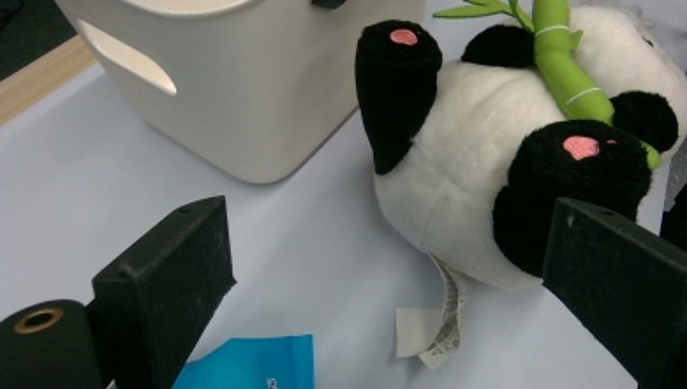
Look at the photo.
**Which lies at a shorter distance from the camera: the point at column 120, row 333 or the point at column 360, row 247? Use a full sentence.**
Comparing how far the point at column 120, row 333 and the point at column 360, row 247 are from the camera, the nearer is the point at column 120, row 333.

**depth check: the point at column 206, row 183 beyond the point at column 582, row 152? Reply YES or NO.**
YES.

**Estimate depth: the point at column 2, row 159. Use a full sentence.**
Measured from the camera, the point at column 2, row 159 is 31.7 cm away.

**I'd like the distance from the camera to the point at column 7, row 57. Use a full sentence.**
From the viewpoint of this photo, the point at column 7, row 57 is 153.6 cm away.

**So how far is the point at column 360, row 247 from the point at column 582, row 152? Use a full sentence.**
The actual distance between the point at column 360, row 247 and the point at column 582, row 152 is close to 15.6 cm.

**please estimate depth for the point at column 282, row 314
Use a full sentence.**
From the look of it, the point at column 282, row 314 is 24.0 cm from the camera.

